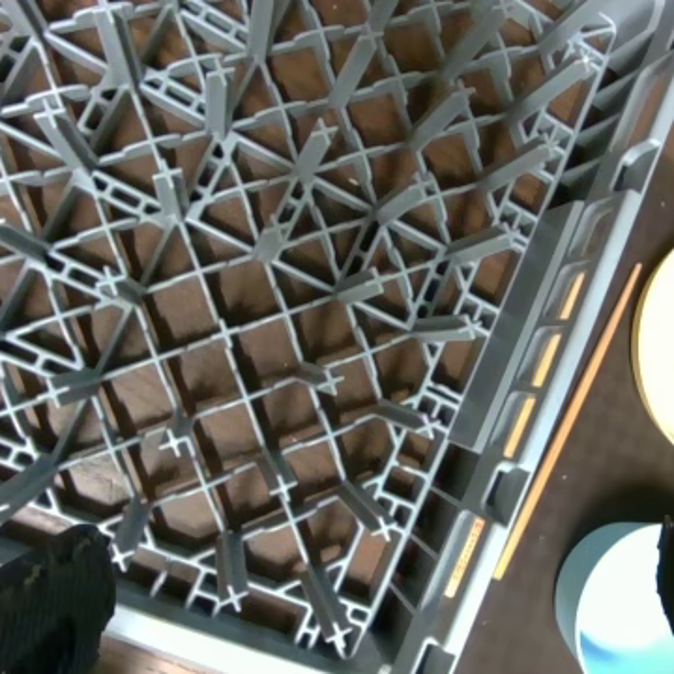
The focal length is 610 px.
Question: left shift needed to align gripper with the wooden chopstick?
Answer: No.

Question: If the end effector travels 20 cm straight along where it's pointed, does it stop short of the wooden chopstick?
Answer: Yes.

